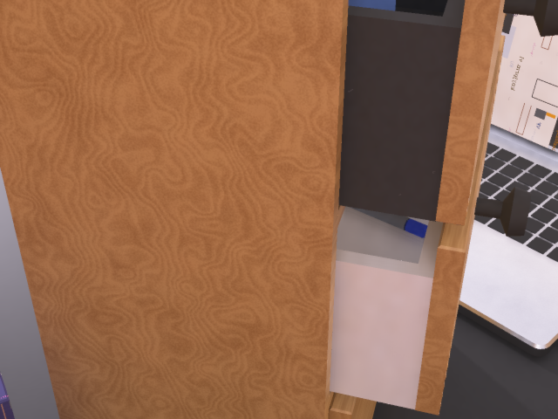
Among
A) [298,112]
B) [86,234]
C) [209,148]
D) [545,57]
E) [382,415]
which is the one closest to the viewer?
[298,112]

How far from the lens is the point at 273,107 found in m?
0.340

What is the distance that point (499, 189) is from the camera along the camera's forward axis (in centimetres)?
79.1

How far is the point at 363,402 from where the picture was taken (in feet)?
1.654

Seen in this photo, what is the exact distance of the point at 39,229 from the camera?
0.417 m

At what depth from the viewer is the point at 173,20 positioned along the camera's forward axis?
329mm

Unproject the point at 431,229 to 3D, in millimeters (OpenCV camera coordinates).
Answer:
(72, 9, 416)

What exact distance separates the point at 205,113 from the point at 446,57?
9.7cm

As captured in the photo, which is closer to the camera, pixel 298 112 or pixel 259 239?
pixel 298 112

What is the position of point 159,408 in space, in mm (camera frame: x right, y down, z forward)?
(-65, 108, 475)

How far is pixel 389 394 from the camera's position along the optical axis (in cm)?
44.1

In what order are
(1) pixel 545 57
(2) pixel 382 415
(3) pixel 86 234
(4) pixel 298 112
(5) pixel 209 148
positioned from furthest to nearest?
(1) pixel 545 57, (2) pixel 382 415, (3) pixel 86 234, (5) pixel 209 148, (4) pixel 298 112

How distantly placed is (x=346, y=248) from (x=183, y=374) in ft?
0.458

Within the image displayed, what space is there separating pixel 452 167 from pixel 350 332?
111 mm

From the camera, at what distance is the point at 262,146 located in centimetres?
35.2

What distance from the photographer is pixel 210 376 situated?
447 mm

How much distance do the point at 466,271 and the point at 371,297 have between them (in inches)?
12.43

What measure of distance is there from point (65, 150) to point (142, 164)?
36 millimetres

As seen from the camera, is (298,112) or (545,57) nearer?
(298,112)

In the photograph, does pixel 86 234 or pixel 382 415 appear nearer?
pixel 86 234

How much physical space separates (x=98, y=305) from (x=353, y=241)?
175mm

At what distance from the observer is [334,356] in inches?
17.16

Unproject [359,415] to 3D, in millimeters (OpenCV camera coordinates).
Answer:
(46, 116, 496)
